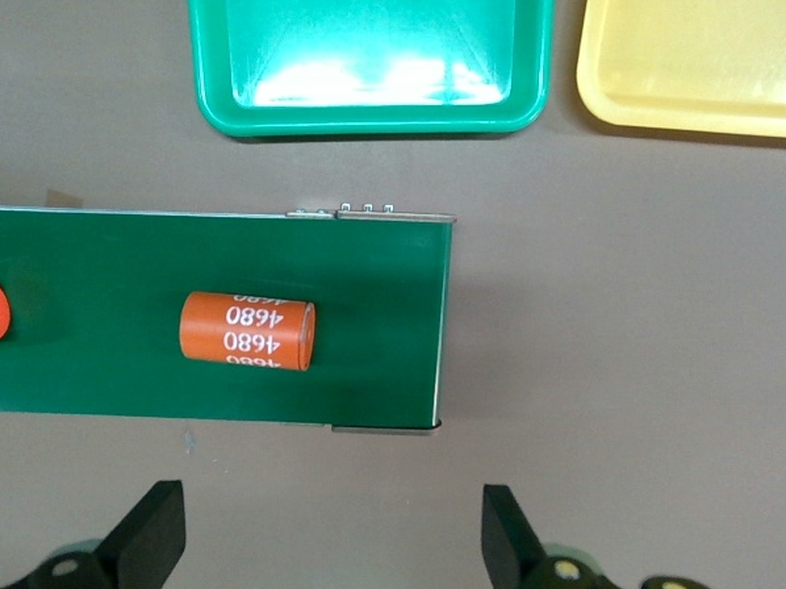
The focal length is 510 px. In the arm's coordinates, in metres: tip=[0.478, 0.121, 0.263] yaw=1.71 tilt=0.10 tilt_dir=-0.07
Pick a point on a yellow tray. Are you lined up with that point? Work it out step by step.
Yellow tray: pixel (667, 61)
Spot straight below the gripper: (358, 337)
Gap right in the image ≈ 0.230 m
Gap up in the image ≈ 0.193 m
Image right, in the arm's axes = (cos(yaw), sin(yaw)) = (cos(1.71), sin(1.71)) = (-0.139, 0.990)
Image up, in the arm's axes = (-sin(yaw), cos(yaw)) = (-0.990, -0.139)
Move = gap right * image right + gap up * image up = 0.230 * (-0.139, 0.990) + 0.193 * (-0.990, -0.139) = (-0.223, 0.201) m
Goal = tip + move = (0.478, 0.121) + (-0.223, 0.201) = (0.255, 0.322) m
Distance to move = sqrt((-0.223)^2 + 0.201^2) = 0.300 m
Lined up (within 0.02 m)? 0.300 >= 0.02, so no
